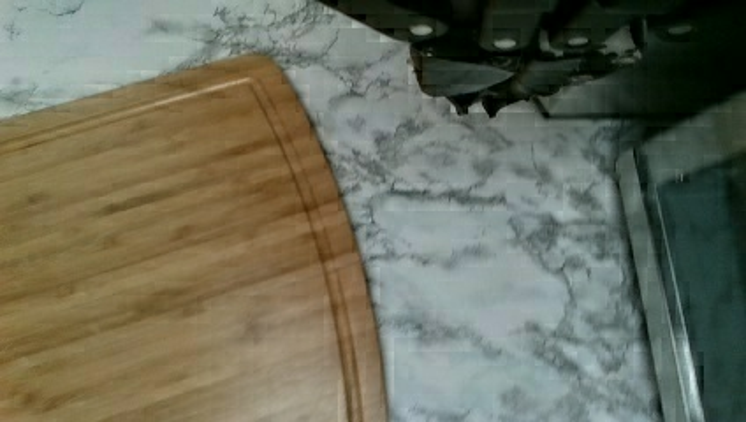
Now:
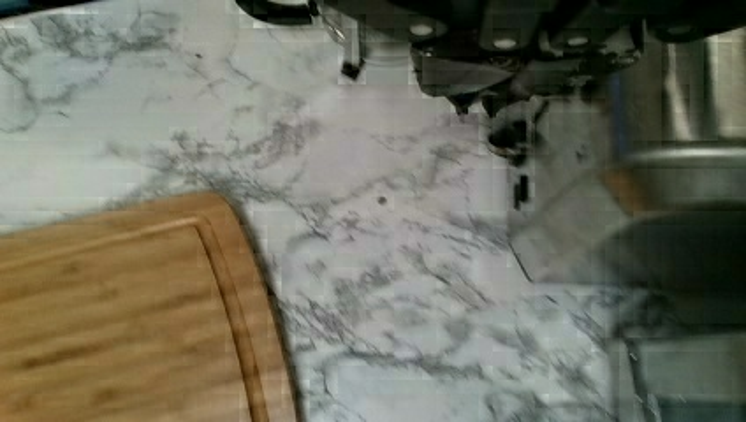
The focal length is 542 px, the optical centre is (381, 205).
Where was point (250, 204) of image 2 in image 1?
[292, 69]
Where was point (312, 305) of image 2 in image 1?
[355, 153]
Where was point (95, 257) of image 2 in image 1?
[161, 115]
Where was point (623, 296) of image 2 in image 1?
[622, 130]
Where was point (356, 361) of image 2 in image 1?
[397, 197]
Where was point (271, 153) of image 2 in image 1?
[306, 23]
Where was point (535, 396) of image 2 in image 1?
[552, 216]
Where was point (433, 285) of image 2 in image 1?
[461, 132]
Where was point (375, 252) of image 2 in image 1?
[408, 106]
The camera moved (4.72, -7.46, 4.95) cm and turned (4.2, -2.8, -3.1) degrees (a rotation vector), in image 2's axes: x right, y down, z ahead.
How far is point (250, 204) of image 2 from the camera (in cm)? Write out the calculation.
Match in image 1: (292, 69)
Lens distortion: small
With the camera's turn undone = (292, 69) rotated by (-4.2, 2.8, 3.1) degrees = (326, 107)
Disparity in y = 107 - 204 = -97 px
Pixels from centre = 107 - 205 = -98 px
Depth = (focal length * move down - pixels from centre * move ahead) / disparity = (542 * (-7.46) - (-98) * 4.95) / (-97) = (-4043.32 - (-485.1)) / (-97) = -3558.22 / (-97) = 36.7 cm
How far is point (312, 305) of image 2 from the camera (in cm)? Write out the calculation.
Match in image 1: (355, 153)
Lens distortion: small
With the camera's turn undone = (355, 153) rotated by (-4.2, 2.8, 3.1) degrees = (383, 192)
Disparity in y = 192 - 305 = -113 px
Pixels from centre = 192 - 205 = -13 px
Depth = (focal length * move down - pixels from centre * move ahead) / disparity = (542 * (-7.46) - (-13) * 4.95) / (-113) = (-4043.32 - (-64.35)) / (-113) = -3978.97 / (-113) = 35.2 cm
